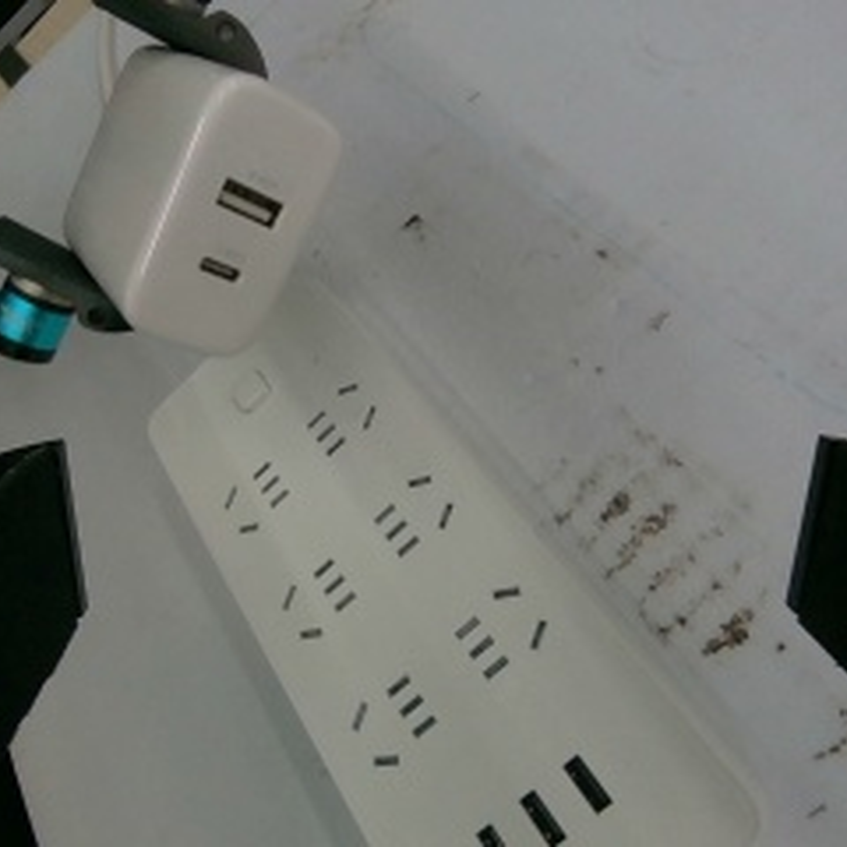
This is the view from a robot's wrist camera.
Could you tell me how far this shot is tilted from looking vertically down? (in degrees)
Approx. 30 degrees.
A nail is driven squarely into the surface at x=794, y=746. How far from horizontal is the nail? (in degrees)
Approx. 90 degrees.
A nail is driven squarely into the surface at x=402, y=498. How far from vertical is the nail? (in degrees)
Approx. 0 degrees.
